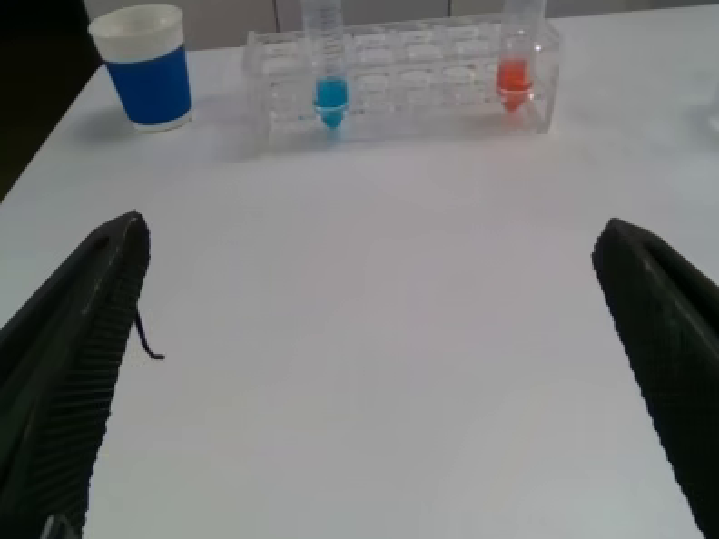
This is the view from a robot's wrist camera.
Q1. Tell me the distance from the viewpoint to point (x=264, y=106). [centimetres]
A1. Looks like 45.9 centimetres.

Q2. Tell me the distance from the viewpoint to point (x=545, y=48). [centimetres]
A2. Looks like 44.3 centimetres.

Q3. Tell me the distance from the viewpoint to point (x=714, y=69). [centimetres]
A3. Looks like 54.5 centimetres.

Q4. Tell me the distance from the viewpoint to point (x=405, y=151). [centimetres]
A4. Looks like 46.3 centimetres.

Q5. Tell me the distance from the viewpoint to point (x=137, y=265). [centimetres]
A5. Looks like 10.6 centimetres.

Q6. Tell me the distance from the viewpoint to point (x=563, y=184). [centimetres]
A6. Looks like 42.2 centimetres.

